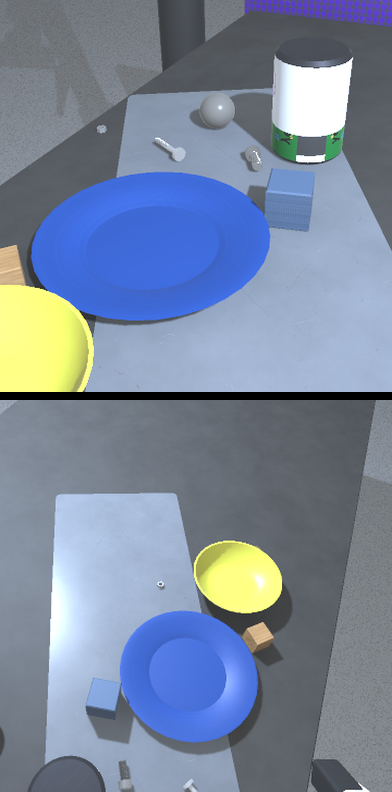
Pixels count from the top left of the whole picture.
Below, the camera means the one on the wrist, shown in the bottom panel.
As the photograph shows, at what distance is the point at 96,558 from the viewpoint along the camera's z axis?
2.088ft

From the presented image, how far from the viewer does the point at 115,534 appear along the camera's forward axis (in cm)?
67.3

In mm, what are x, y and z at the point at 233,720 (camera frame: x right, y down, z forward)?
(48, 165, 512)

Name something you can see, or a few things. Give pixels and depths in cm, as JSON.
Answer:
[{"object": "bowl", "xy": [237, 576], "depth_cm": 66.3}, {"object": "block", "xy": [104, 698], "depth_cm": 46.9}, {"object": "bolt", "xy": [124, 778], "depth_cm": 44.9}, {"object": "plate", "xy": [188, 676], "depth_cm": 54.5}]

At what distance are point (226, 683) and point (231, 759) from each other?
0.101 m

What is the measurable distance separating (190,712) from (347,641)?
130.1 cm

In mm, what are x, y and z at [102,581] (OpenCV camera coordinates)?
(-154, -24, 613)

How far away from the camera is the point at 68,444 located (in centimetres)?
79.3

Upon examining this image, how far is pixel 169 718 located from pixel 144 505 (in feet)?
1.353

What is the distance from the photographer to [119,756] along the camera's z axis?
1.544ft

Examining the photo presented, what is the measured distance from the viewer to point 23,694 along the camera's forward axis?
48.9 cm

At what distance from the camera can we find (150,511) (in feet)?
2.365

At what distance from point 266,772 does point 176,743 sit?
4.69 inches

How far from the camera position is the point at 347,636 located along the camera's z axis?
5.466ft

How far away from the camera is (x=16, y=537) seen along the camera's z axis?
63.1cm

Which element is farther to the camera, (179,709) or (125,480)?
(125,480)
